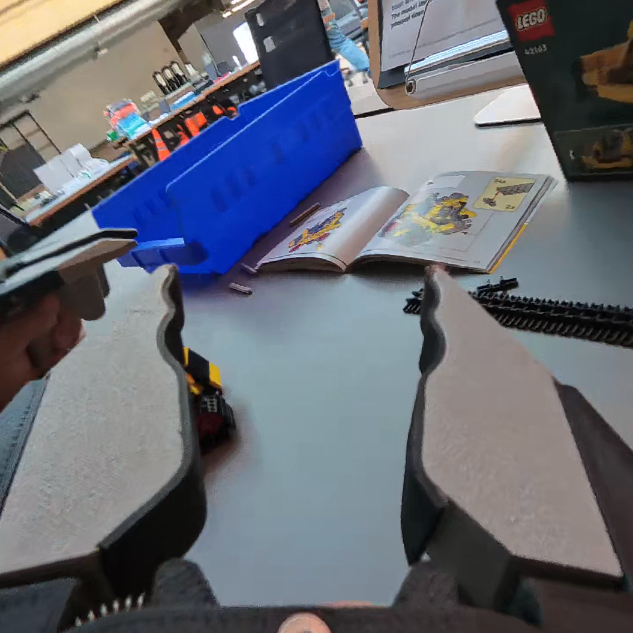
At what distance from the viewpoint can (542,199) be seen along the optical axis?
314mm

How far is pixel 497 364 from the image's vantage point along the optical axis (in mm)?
96

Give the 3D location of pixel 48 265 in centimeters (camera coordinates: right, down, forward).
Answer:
(-21.1, -4.0, 37.2)

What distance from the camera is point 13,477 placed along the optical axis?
2.77 inches

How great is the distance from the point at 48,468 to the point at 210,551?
16.6 centimetres

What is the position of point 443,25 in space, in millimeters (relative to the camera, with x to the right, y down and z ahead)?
(100, -232, 387)

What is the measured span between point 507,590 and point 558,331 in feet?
0.588

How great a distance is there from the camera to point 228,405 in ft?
0.934

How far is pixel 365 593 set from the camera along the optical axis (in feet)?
0.553

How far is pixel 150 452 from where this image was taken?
7.5 centimetres

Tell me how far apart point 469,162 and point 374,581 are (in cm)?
35.1

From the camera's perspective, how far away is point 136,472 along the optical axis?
0.072m

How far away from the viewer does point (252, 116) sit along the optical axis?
70.5 centimetres

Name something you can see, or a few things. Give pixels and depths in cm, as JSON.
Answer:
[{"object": "open instruction booklet", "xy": [400, 224], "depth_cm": 34.5}, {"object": "black track strip", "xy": [612, 327], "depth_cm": 20.7}, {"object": "model", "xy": [207, 392], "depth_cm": 28.4}]
